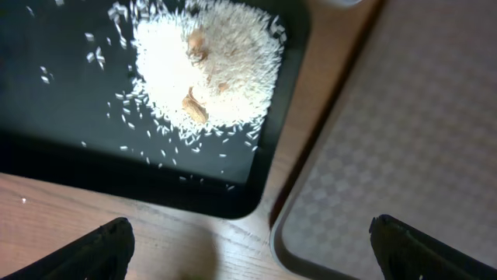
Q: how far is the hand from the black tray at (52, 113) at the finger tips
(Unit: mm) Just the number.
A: 228
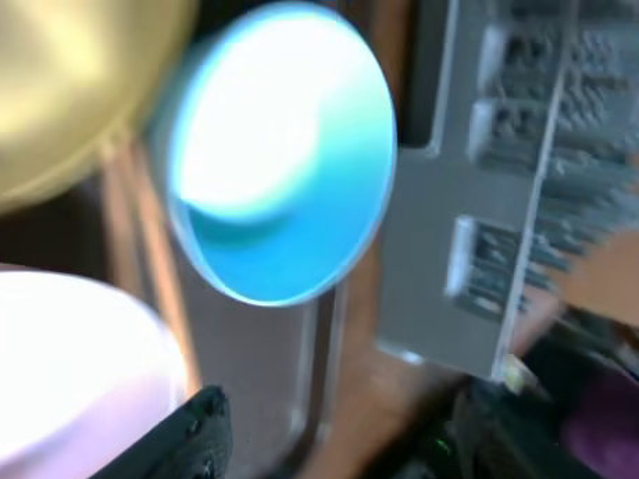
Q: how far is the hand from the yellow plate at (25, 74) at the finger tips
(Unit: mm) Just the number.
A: 145
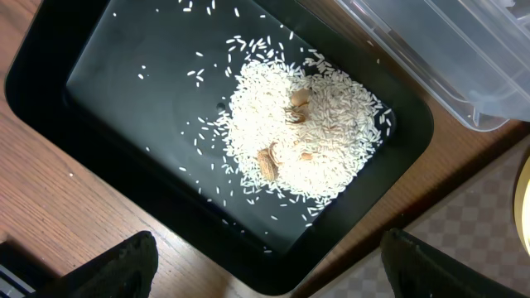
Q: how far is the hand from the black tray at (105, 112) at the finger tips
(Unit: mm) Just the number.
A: 213
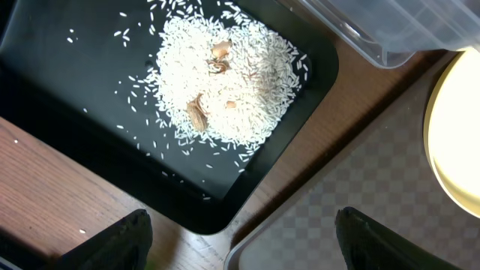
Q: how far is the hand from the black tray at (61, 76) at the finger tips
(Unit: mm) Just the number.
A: 229
